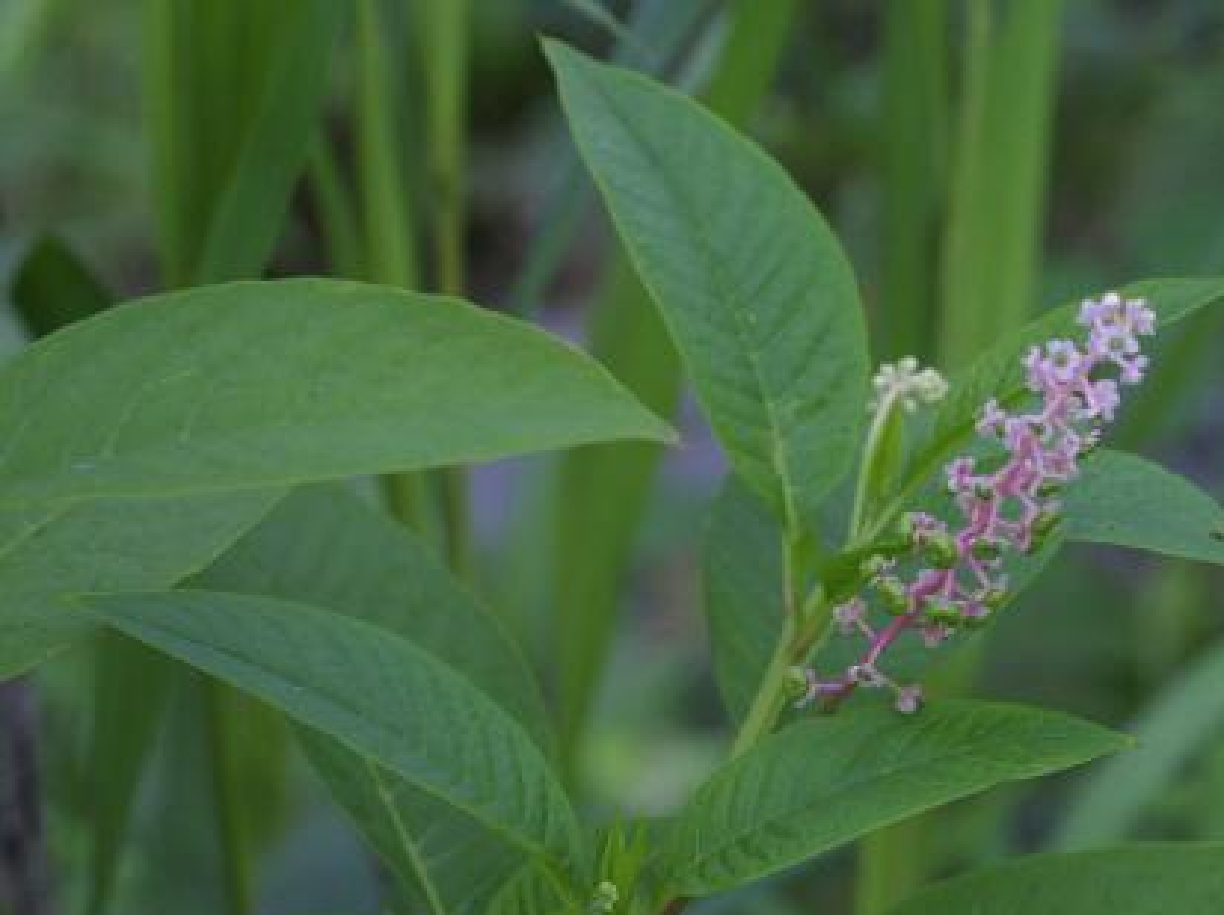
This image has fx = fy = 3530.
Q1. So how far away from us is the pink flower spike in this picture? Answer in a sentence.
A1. Looking through the camera, the pink flower spike is about 24.9in away.

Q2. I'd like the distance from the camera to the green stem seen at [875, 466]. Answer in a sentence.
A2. The green stem seen at [875, 466] has a depth from the camera of 26.0in.

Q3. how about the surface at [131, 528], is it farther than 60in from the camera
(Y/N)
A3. N

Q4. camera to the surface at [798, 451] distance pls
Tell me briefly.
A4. The surface at [798, 451] lies at roughly 25.3in from the camera.

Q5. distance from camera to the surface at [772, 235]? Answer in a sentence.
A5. Relative to the camera, the surface at [772, 235] sits at a depth of 25.7in.

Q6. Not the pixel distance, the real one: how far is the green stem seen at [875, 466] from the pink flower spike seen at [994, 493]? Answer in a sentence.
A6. The pink flower spike seen at [994, 493] lies at a distance from the green stem seen at [875, 466] of about 1.5in.

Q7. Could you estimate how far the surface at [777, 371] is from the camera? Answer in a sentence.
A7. From where the picture was taken, the surface at [777, 371] is about 25.5in away.

